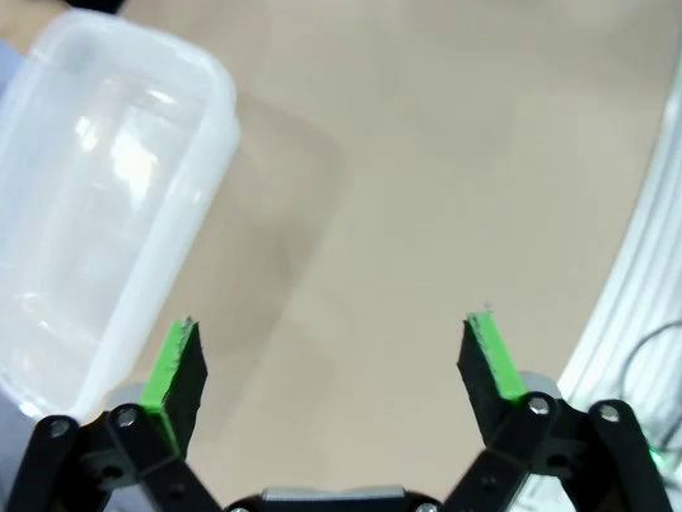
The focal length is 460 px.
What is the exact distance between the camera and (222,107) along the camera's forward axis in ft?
1.037

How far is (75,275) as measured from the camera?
421 millimetres

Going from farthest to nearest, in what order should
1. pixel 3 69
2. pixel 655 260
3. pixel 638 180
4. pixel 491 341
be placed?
pixel 3 69
pixel 655 260
pixel 638 180
pixel 491 341

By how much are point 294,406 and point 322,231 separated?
165 millimetres

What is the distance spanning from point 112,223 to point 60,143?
107mm

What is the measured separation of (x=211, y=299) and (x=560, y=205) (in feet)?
1.122

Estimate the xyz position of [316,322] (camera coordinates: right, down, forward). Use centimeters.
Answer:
(-2.2, 6.1, 41.4)

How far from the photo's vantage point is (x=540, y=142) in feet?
1.330

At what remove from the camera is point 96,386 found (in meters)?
0.315

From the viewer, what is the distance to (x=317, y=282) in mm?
415

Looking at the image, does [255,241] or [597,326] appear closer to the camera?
[255,241]

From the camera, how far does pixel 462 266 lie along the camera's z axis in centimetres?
40.7

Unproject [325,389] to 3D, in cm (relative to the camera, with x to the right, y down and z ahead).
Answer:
(-1.4, 12.2, 41.2)

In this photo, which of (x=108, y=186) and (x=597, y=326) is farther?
(x=597, y=326)

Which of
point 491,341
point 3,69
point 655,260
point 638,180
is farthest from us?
point 3,69

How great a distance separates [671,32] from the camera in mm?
396

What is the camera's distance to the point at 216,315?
0.420 meters

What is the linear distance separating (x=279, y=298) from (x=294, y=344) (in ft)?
0.145

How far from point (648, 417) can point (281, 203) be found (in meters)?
0.572

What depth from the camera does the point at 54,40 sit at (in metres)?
0.329

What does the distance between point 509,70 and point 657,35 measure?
0.212m

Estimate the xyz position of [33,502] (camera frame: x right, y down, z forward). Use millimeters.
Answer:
(-61, 50, 68)

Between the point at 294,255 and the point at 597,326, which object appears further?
the point at 597,326
